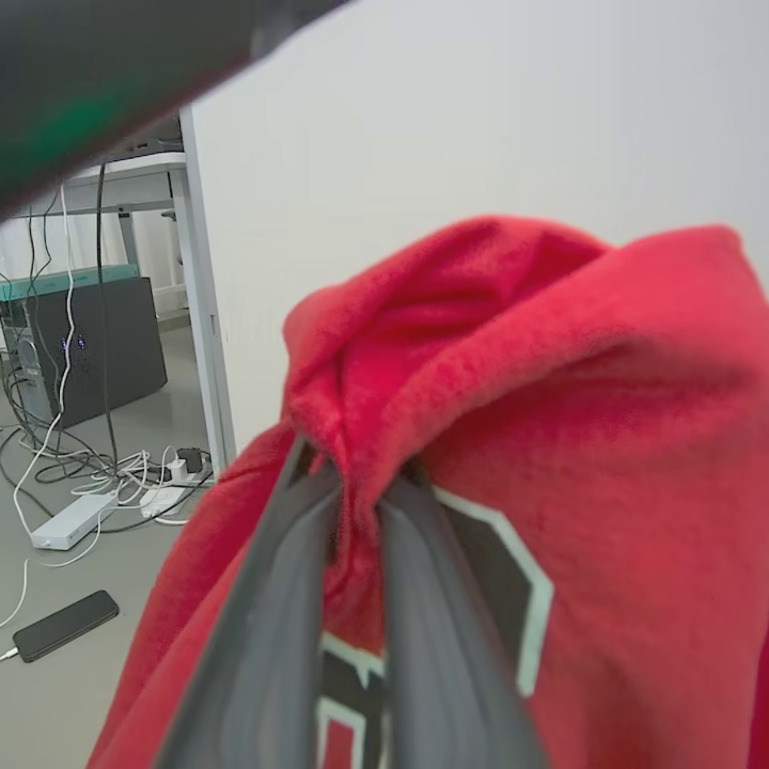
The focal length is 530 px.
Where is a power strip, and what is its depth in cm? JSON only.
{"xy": [85, 514], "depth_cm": 124.4}
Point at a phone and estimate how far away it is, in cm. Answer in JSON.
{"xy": [43, 637], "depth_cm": 90.4}
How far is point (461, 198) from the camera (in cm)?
61.2
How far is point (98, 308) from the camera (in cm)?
183.6
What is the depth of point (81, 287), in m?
1.759
